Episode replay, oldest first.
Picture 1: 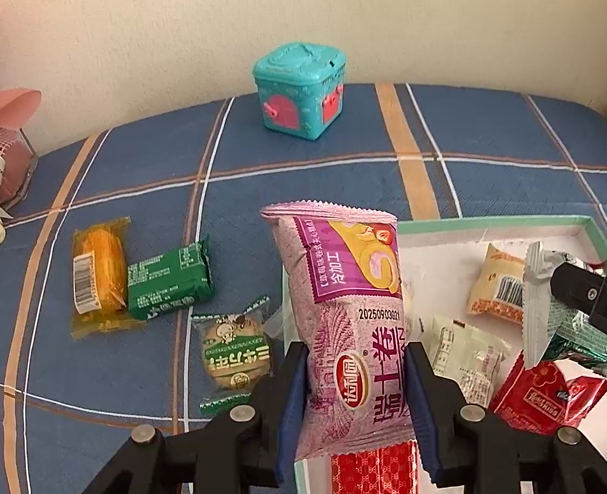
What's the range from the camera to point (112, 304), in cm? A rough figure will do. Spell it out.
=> twenty-four centimetres
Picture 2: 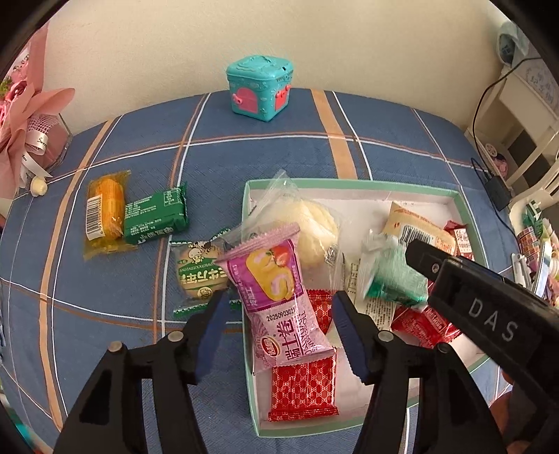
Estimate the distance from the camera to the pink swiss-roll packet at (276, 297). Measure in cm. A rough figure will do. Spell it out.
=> thirteen centimetres
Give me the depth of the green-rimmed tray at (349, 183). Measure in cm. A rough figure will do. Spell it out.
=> twenty-one centimetres
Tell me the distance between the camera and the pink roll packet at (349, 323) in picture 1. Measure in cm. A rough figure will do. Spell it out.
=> ten centimetres
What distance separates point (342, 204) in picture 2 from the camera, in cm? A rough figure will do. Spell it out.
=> twenty-three centimetres
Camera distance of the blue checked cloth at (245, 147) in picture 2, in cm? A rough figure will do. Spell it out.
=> twenty-six centimetres
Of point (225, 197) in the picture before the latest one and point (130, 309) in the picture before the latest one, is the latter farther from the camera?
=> no
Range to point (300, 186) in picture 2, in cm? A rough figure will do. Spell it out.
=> twenty-one centimetres
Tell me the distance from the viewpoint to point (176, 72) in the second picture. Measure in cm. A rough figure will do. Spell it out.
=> twenty-nine centimetres
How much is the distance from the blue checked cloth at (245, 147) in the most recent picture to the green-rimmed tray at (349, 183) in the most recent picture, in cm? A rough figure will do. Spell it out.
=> fourteen centimetres
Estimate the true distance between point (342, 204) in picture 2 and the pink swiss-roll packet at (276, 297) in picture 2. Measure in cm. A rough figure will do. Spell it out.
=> fourteen centimetres
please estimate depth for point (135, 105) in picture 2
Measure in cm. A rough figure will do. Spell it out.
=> thirty-two centimetres
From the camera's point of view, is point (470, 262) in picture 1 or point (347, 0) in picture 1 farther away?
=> point (347, 0) in picture 1
